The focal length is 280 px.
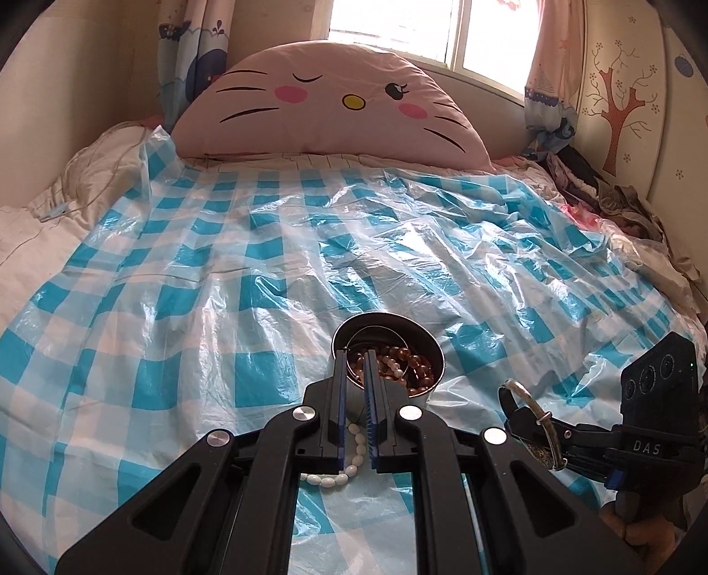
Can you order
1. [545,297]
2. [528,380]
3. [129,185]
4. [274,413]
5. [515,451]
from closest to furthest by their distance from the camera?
[515,451] → [274,413] → [528,380] → [545,297] → [129,185]

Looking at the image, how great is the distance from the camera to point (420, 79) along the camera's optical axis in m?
0.77

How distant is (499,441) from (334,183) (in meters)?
0.68

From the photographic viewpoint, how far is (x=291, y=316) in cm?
28.5

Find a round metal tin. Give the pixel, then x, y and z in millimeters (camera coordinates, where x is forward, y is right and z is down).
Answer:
[431, 351], at (243, 71, 59)

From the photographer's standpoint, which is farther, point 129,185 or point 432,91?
point 432,91

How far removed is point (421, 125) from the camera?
774 mm

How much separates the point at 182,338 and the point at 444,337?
0.27 m

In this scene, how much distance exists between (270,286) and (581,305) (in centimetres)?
45.5

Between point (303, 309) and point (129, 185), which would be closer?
point (303, 309)

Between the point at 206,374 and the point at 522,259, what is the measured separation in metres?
0.51

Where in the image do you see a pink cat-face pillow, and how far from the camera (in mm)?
[330,104], 712 mm

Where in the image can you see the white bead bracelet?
(347, 451)

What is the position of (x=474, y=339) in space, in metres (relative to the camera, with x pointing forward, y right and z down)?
(0.282, 0.133, 0.057)

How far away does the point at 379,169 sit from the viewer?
0.74 metres

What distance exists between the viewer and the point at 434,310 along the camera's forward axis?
0.31 meters

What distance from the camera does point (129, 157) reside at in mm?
443

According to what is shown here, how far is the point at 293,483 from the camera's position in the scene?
0.06 m

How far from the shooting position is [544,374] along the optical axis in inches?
9.83

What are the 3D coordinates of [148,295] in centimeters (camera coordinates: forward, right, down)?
(26.4, -24.4, 0.9)
